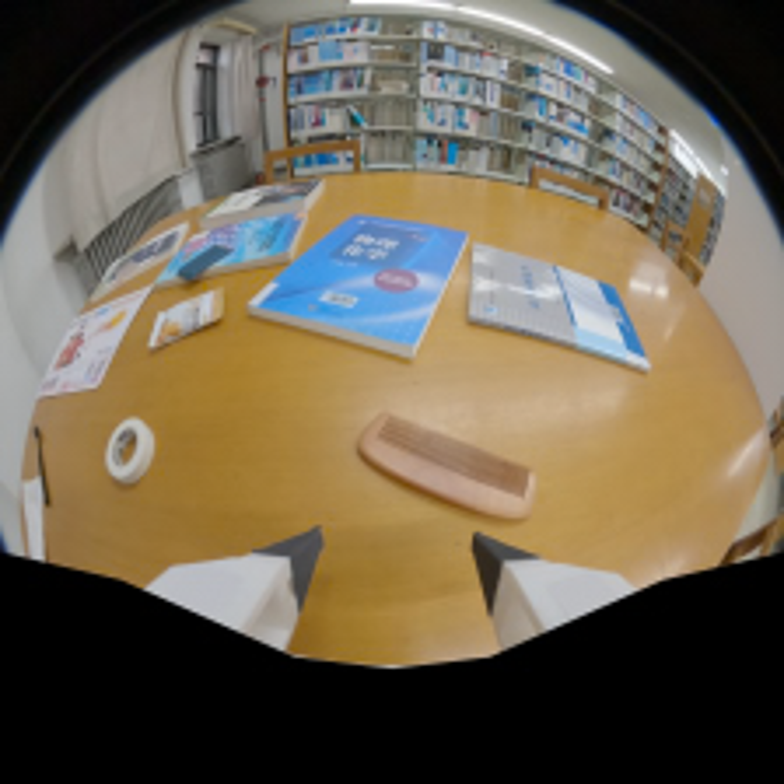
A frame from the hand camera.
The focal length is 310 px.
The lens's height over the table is 222 millimeters.
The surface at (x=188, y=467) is 0 millimeters above the table.
